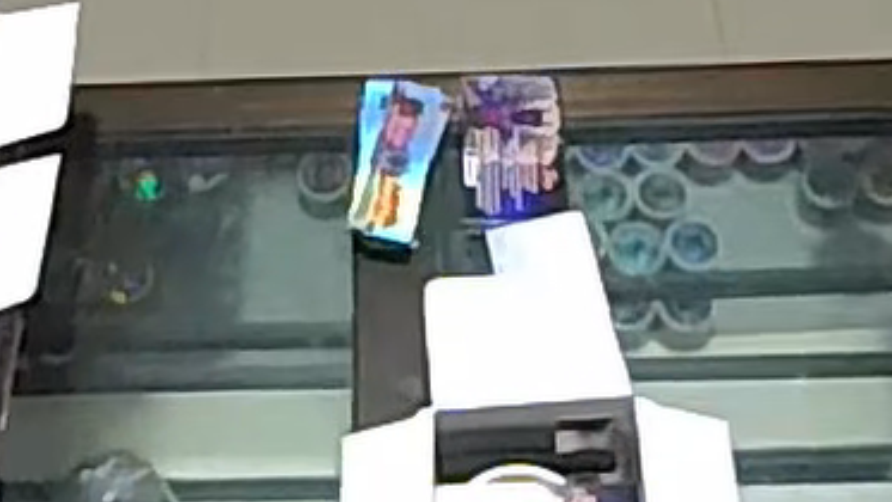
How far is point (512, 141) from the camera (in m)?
0.68
